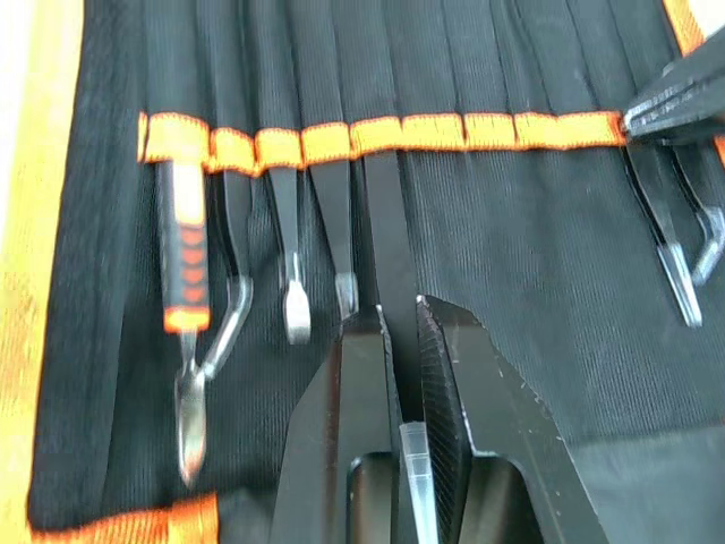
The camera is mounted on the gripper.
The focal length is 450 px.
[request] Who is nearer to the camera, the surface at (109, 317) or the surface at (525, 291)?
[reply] surface at (109, 317)
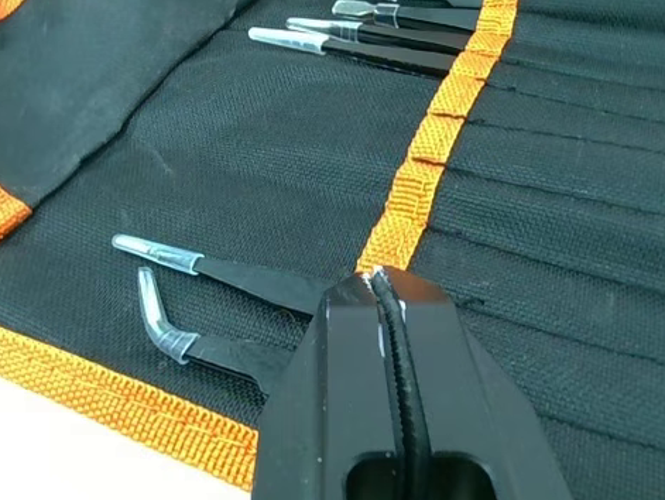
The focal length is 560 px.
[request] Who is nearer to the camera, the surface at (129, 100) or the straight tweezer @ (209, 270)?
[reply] straight tweezer @ (209, 270)
